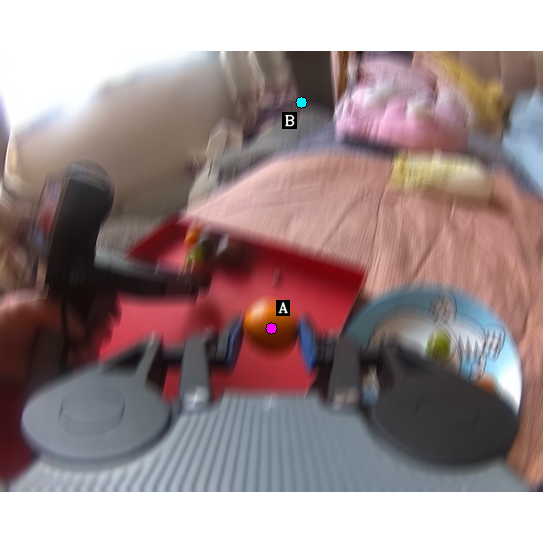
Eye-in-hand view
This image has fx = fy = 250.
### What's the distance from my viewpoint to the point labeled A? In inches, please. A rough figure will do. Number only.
5

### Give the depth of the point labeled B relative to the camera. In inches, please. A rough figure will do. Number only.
53

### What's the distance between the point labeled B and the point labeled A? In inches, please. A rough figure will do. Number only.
63

